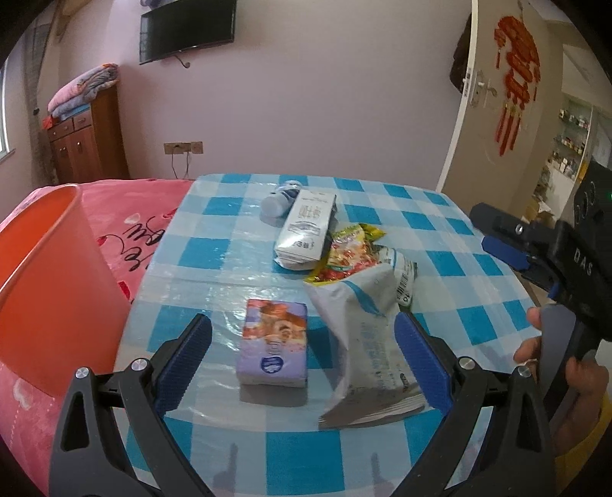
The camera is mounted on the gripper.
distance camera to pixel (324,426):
0.139m
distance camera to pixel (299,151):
1.378m
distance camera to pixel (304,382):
0.153m
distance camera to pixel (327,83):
1.076m
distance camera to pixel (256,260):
0.266m
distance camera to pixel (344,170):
1.426m
